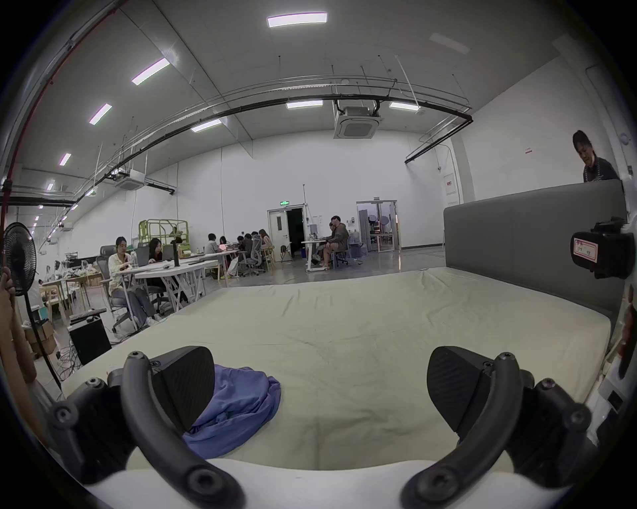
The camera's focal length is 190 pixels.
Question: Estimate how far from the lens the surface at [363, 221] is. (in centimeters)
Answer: It's about 725.0 centimeters away.

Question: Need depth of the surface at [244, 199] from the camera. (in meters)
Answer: 6.970 meters, roughly.

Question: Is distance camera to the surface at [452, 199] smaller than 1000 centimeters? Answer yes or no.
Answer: yes

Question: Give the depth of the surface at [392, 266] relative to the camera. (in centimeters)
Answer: Close to 437.1 centimeters.

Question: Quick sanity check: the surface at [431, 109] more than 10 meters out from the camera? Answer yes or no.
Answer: no

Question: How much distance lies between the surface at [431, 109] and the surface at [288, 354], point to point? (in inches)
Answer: Just about 324.1 inches.

